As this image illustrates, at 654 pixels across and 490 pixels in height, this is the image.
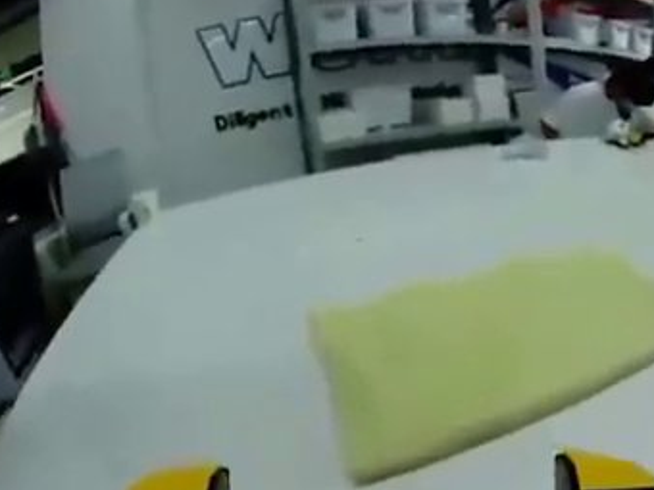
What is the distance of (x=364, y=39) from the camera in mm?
2045

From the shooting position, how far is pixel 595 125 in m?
1.412

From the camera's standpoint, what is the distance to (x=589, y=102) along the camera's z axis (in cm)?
148.2

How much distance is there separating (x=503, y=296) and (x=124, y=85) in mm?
2540

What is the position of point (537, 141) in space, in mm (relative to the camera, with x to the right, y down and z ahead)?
(577, -304, 1011)

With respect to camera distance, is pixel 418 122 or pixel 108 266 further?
pixel 418 122

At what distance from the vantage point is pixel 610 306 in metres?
0.330

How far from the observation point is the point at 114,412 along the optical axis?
1.071 ft

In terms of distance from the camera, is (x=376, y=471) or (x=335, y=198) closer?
(x=376, y=471)

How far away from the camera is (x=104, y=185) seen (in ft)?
6.914

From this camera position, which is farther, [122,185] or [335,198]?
[122,185]

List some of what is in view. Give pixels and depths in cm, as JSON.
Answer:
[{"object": "white table", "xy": [252, 277], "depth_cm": 55.6}, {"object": "yellow garment", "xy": [503, 350], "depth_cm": 31.3}]

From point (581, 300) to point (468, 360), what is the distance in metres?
0.150

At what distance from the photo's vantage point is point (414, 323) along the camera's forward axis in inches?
14.90

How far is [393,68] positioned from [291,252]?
98.91 inches

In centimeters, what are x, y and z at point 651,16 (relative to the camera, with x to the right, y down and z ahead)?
(301.0, -238.8, 258.9)

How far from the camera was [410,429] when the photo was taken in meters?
0.256

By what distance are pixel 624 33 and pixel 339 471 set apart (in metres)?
3.609
